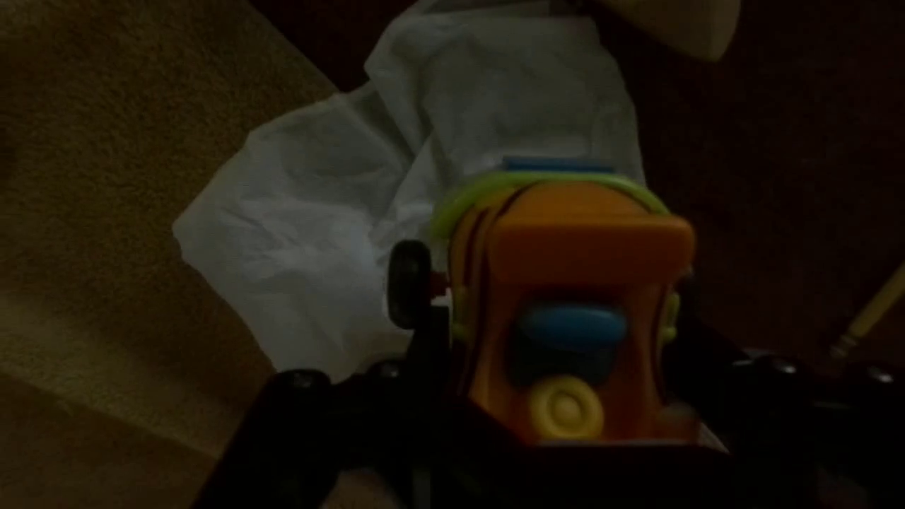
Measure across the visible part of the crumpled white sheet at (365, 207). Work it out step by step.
True span ≈ 17.2 cm
Endpoints: (228, 302), (601, 44)
Span in the image = √((601 − 228)² + (302 − 44)²) = 454 px
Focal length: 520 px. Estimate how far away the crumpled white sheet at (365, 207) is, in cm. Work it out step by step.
Depth = focal length × true span ÷ span in the image = 520 × 17.2 ÷ 454 = 19.7 cm
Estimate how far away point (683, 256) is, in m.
0.124
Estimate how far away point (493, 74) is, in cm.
19.0
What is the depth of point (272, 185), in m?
0.197
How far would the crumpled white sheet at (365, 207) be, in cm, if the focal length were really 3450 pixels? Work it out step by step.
Depth = focal length × true span ÷ span in the image = 3450 × 17.2 ÷ 454 = 130.7 cm
